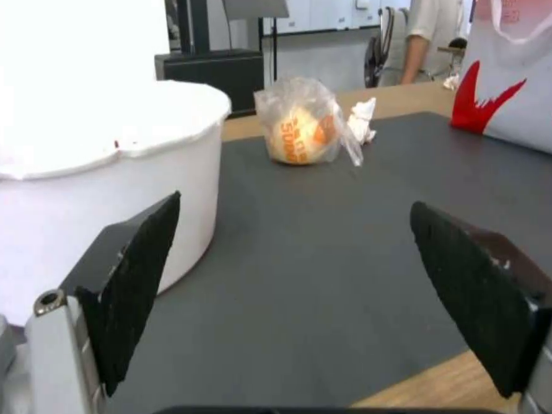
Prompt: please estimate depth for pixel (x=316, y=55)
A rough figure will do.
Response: Around 3.08 m.

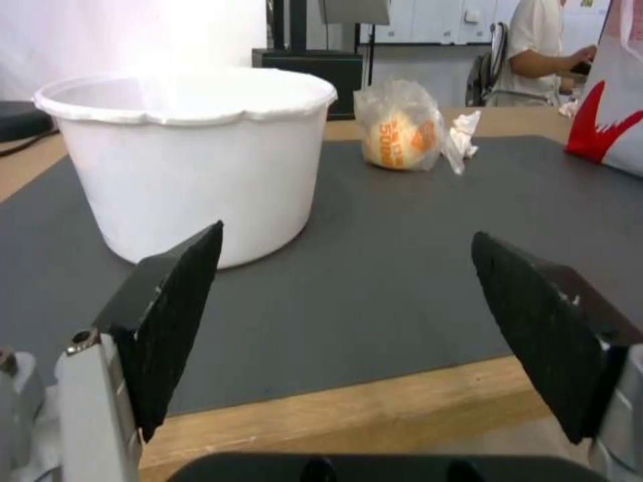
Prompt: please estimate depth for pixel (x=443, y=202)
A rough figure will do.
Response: Around 0.35 m.

